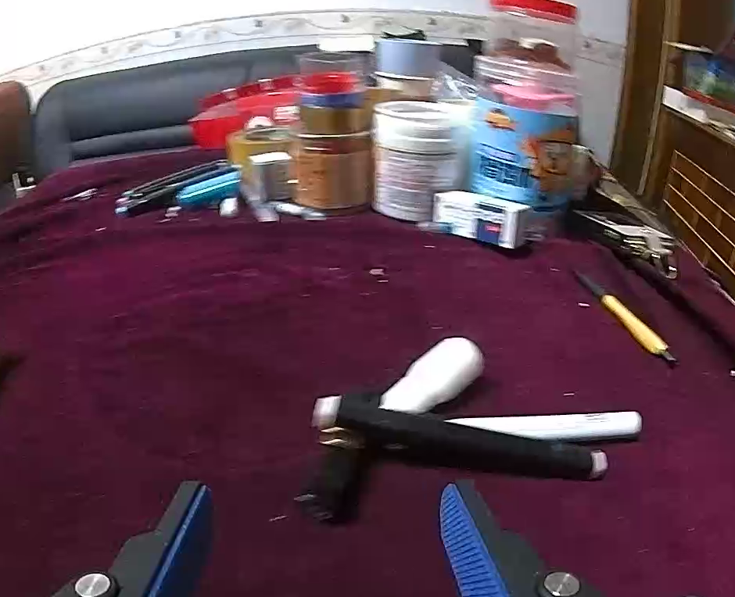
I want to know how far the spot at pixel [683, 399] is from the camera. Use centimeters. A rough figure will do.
Around 27 centimeters

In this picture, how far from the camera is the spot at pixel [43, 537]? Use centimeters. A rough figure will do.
Around 17 centimeters

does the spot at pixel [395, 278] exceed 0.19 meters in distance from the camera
Yes

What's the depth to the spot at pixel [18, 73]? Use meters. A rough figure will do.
Around 1.41 meters

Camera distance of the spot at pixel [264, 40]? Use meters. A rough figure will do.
Around 1.49 meters

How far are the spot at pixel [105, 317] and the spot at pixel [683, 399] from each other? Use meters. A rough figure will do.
Around 0.42 meters

